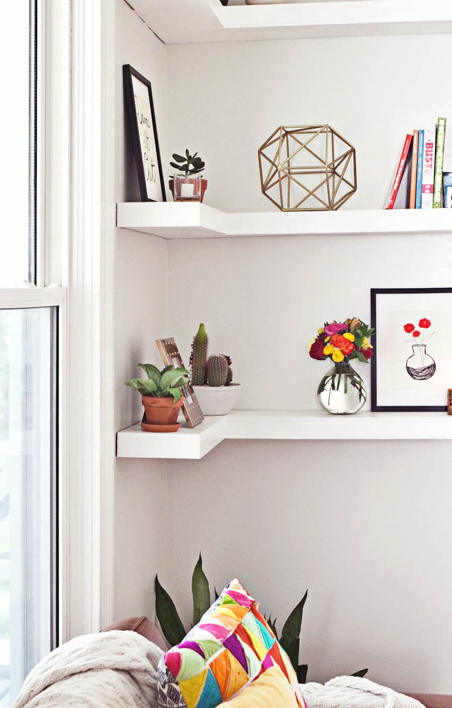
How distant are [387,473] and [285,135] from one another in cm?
110

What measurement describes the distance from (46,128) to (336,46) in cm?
118

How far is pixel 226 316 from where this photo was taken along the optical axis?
307cm

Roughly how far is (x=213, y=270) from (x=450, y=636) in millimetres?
1345

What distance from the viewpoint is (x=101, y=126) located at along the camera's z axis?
224 cm

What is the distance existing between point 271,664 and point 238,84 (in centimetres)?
179

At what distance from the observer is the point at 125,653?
6.00 feet

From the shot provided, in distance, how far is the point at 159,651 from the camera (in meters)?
1.99

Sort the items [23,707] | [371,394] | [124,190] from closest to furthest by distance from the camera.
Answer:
[23,707] → [124,190] → [371,394]

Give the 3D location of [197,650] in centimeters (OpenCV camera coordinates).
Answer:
(-5, 56, 187)

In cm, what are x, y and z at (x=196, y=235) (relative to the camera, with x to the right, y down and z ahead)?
(-9, -35, 288)

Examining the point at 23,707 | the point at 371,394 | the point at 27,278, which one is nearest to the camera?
the point at 23,707

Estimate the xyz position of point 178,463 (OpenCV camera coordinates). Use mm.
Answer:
(-151, 345, 3119)

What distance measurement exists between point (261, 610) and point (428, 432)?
2.68 feet

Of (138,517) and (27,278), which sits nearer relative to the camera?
(27,278)

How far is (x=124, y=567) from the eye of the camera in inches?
101

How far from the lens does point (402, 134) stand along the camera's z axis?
297 cm

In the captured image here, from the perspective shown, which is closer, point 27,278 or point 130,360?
point 27,278

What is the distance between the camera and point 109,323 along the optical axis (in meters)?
2.31

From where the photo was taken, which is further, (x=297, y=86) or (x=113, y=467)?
(x=297, y=86)

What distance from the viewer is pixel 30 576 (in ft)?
6.78

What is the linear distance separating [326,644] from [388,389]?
819mm

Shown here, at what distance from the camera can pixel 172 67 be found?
120 inches
